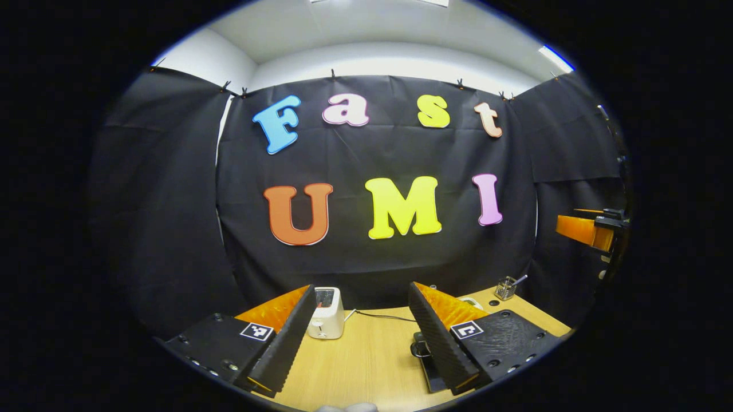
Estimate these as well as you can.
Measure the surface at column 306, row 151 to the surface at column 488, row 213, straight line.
947 mm.

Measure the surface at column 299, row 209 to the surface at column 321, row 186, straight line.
152 mm.

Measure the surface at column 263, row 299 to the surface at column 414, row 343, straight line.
723 mm.

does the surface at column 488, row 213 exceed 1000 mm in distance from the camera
Nope.

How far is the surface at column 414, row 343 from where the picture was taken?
422 mm.

